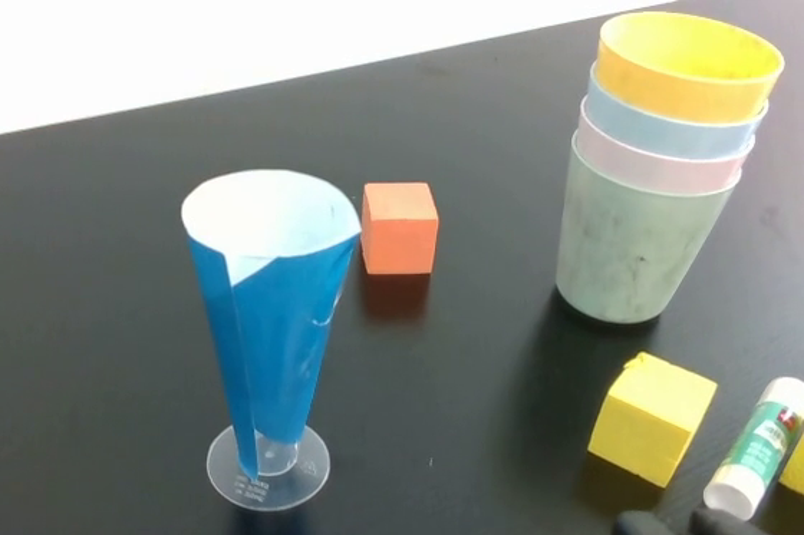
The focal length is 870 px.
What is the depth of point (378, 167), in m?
0.600
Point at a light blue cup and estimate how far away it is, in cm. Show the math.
Pixel: (658, 135)
Endpoints: (588, 100), (750, 136)
Size in pixels = √((750 − 588)² + (136 − 100)²) = 166 px
Actual size ≈ 7.3 cm
Distance from the camera = focal length × actual size / size in pixels = 870 × 7.3 / 166 = 38.3 cm
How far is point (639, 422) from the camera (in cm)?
37.7
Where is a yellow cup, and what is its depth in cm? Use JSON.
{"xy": [728, 70], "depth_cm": 40.4}
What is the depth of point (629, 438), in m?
0.384
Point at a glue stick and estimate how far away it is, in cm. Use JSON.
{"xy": [738, 486], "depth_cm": 36.6}
